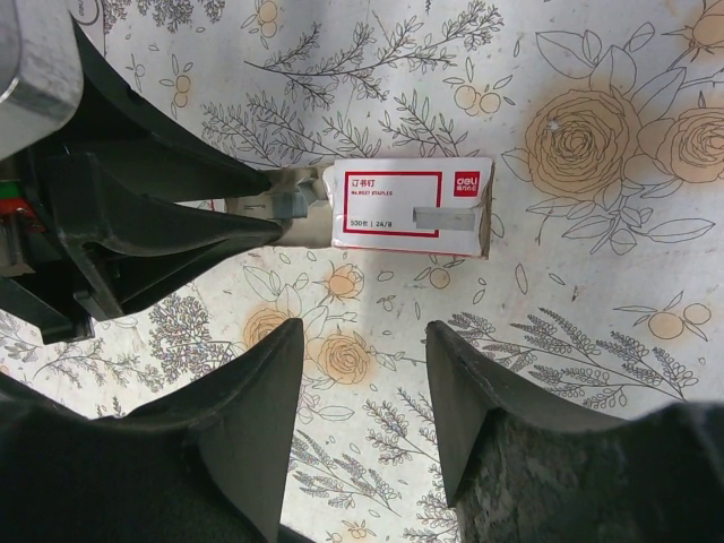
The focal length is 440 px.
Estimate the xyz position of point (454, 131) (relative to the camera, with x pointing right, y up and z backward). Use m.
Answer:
(0.037, 0.061, -0.186)

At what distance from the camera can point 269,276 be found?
232mm

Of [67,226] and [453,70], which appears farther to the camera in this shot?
[453,70]

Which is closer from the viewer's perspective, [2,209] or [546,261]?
[2,209]

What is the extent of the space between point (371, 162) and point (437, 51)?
2.08 inches

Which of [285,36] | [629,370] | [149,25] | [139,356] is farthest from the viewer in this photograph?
[139,356]

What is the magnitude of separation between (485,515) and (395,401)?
5.60 inches

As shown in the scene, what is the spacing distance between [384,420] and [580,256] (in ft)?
0.391

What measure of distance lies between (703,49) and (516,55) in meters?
0.061

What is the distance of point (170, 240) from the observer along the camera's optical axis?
143 millimetres

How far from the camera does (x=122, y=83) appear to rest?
0.144 meters

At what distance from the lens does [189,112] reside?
0.234m

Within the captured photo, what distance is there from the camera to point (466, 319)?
196 mm

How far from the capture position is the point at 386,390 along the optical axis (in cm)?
21.7

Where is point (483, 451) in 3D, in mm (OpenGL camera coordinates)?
(20, -30, -76)

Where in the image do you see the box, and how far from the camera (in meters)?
[413, 206], 0.184 meters

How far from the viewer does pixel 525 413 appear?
7.1 cm

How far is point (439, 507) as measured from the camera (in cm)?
21.6
